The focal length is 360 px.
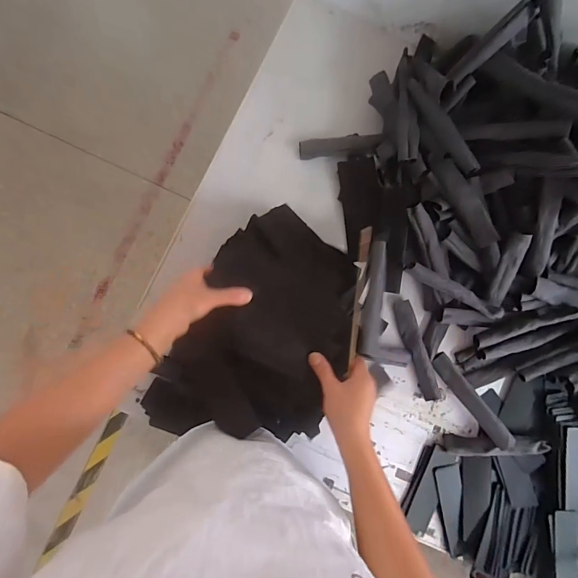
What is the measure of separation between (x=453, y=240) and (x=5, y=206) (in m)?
1.563

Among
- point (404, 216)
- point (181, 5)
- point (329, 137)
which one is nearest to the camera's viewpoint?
point (404, 216)

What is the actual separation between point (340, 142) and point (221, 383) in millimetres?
481

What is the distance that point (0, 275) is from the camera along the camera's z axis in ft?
4.433

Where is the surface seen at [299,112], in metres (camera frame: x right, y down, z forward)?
(0.021, -0.339, 0.694)

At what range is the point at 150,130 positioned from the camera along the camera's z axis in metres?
1.424

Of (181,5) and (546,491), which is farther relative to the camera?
(181,5)

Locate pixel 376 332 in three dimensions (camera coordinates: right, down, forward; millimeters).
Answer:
(129, 65, 534)

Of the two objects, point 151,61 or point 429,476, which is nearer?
point 429,476

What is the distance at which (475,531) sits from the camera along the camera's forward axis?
0.648 meters

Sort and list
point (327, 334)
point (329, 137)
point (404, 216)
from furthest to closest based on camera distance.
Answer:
point (329, 137), point (404, 216), point (327, 334)

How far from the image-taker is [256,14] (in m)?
1.533

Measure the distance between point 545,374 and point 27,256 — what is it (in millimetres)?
1654

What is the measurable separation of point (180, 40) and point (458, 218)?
1290mm

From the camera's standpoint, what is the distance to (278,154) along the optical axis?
0.686 metres

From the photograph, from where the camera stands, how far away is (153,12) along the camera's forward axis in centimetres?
131.7

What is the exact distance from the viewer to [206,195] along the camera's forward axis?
0.643m

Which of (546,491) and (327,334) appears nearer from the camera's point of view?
(327,334)

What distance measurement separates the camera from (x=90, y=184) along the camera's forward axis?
141.9cm

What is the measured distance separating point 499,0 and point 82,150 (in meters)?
1.417

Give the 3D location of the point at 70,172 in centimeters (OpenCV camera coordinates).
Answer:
(-85.2, -45.3, 140.5)

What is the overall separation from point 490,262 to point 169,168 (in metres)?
1.239

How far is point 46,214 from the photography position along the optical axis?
139.9cm
